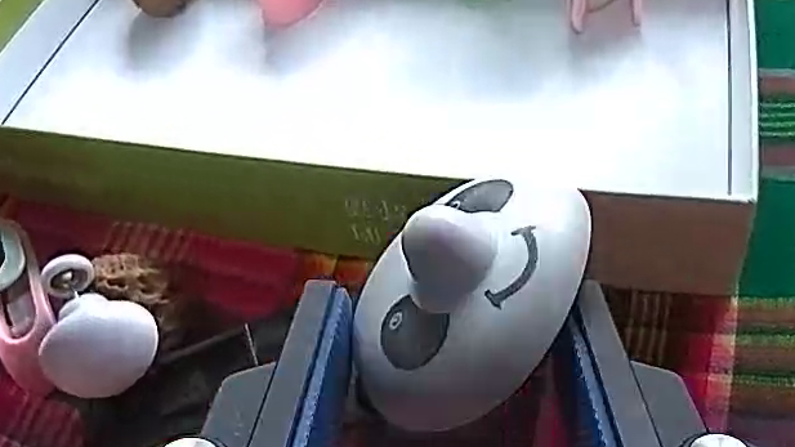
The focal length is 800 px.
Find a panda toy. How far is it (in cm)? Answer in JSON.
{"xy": [476, 313], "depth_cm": 10.3}
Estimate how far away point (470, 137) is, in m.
0.21
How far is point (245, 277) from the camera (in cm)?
19.3
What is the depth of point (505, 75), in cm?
22.8
